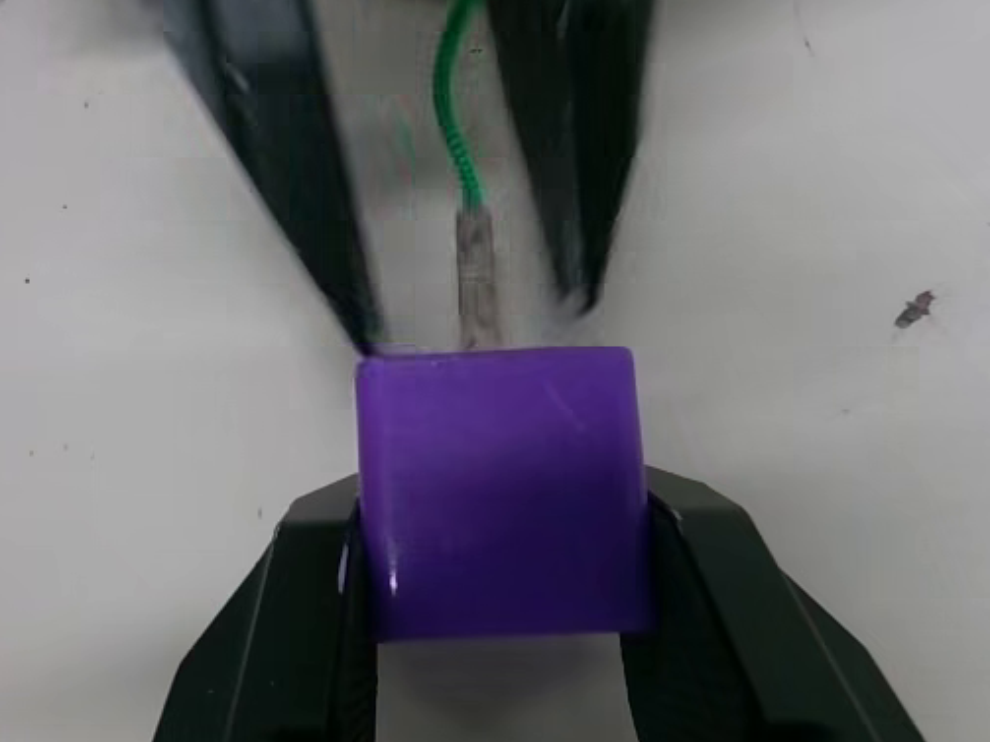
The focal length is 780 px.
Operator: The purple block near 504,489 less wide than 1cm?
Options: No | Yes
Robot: No
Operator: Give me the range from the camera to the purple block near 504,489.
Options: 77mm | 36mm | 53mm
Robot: 77mm
